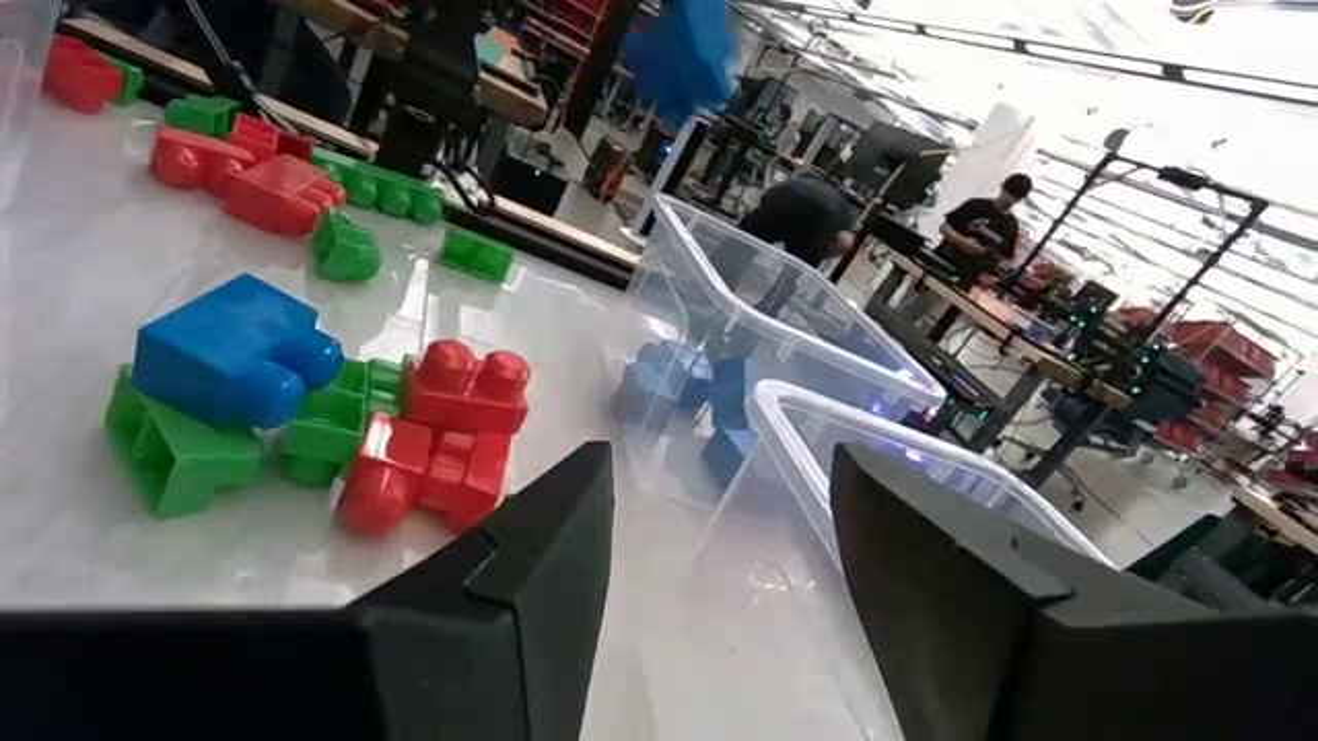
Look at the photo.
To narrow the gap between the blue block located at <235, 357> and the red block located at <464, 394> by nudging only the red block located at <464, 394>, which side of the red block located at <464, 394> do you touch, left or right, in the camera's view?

right

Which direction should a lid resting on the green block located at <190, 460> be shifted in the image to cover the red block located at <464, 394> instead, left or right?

right

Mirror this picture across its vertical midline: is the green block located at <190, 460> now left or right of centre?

right

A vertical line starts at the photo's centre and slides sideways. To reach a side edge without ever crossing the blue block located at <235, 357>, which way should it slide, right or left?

right

